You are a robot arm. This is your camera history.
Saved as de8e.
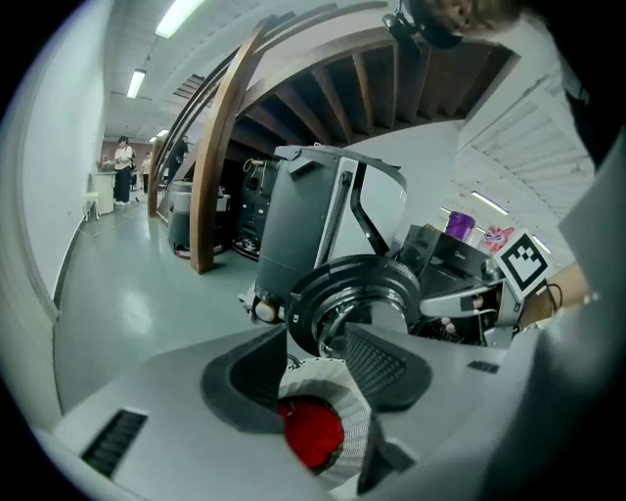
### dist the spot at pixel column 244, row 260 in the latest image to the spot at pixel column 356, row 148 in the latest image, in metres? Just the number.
1.86

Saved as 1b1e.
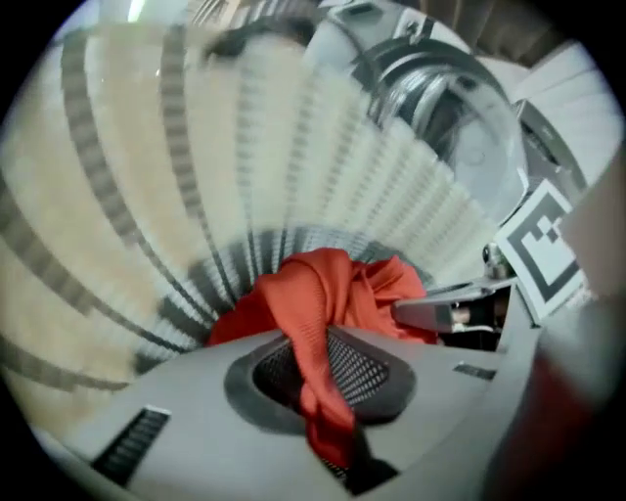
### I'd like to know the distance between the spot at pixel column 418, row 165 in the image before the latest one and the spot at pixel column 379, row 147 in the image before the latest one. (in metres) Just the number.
0.53

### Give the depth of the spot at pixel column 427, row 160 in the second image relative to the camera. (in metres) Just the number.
0.13

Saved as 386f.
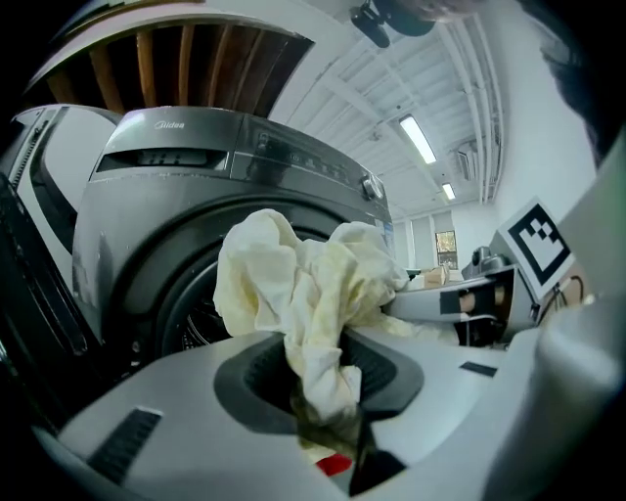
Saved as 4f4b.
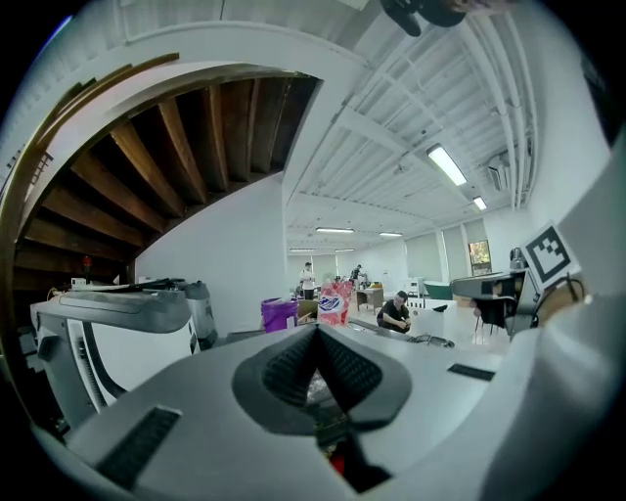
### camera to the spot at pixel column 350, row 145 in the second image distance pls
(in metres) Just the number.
0.11

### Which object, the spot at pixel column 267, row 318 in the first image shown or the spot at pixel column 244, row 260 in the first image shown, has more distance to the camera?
spot at pixel column 244, row 260 in the first image shown

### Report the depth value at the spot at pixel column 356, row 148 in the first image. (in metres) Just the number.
1.56

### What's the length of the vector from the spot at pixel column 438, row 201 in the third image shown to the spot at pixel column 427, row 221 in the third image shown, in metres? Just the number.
0.91

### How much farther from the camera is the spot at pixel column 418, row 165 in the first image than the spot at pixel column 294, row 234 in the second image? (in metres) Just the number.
1.20

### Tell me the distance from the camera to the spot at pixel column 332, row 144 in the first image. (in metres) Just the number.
1.62

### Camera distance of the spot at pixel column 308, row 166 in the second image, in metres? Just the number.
0.11

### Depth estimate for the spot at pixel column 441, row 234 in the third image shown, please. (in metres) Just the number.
4.07

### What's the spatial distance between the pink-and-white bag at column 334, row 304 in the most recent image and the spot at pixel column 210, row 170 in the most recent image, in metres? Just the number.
1.46

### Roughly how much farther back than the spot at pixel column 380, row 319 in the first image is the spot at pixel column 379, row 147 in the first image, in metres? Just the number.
1.12

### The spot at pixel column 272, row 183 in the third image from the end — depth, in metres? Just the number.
0.10

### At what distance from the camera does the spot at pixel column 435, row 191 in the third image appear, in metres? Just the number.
3.12

